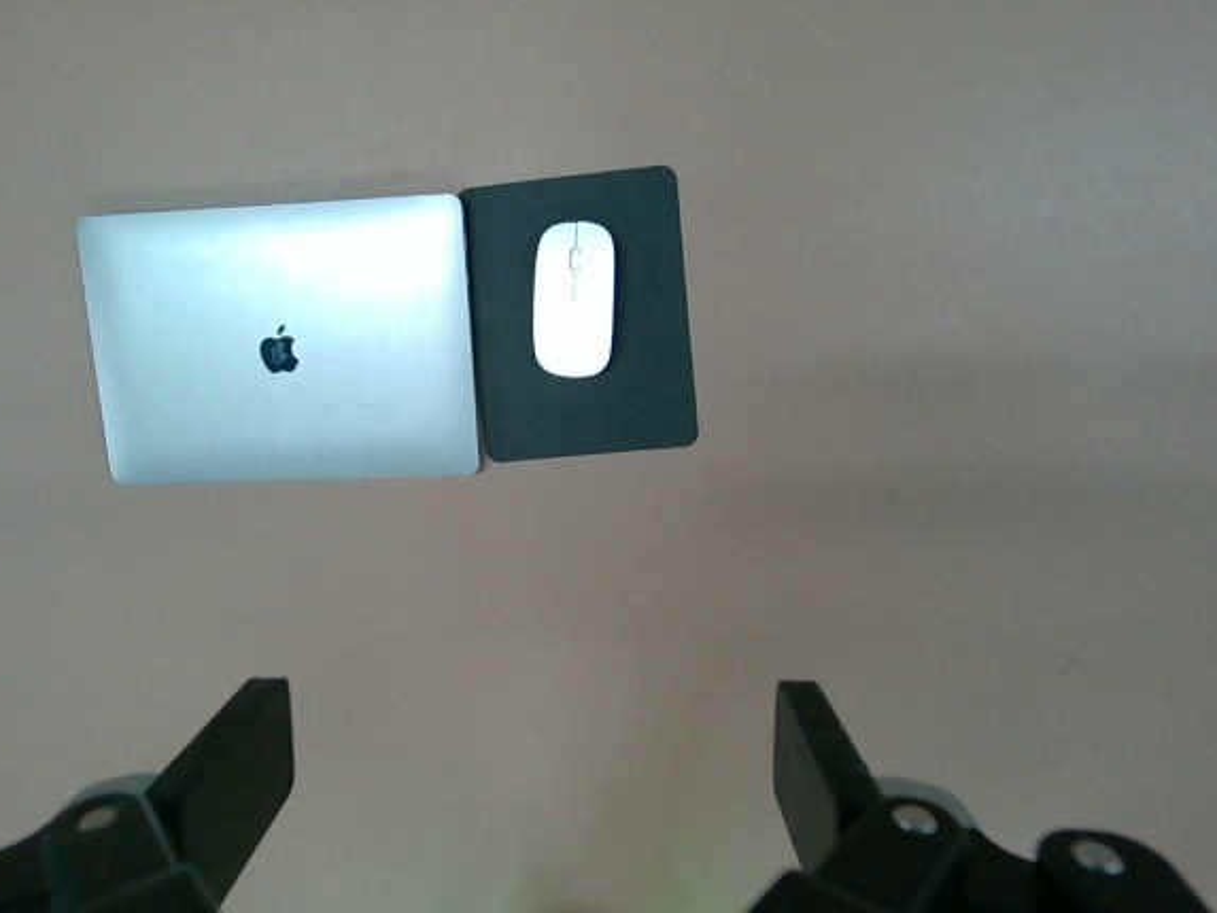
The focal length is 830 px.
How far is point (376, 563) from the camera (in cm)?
66.0
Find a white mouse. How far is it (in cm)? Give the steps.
Position in the image: (574, 255)
Edge pixels: (574, 221), (574, 376)
Size in the image = 376 - 221 = 155 px
True size ≈ 11.3 cm
Distance = focal length * true size / size in the image = 830 * 11.3 / 155 = 60.5 cm
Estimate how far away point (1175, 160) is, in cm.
57.0
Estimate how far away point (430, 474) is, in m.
0.64
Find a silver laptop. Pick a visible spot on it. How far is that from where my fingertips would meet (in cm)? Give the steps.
Where the fingertips would meet: pixel (532, 723), depth ≈ 16.4 cm
Silver laptop: pixel (277, 340), depth ≈ 62.7 cm
Forward = object depth - fingertip depth = 62.7 - 16.4 = 46.3 cm
Right of the fingertips ≈ -22.4 cm
Down from the fingertips ≈ -11.7 cm
Straight-line distance = sqrt(forward^2 + right^2 + down^2) = sqrt(46.3^2 + (-22.4)^2 + (-11.7)^2) = 52.7 cm
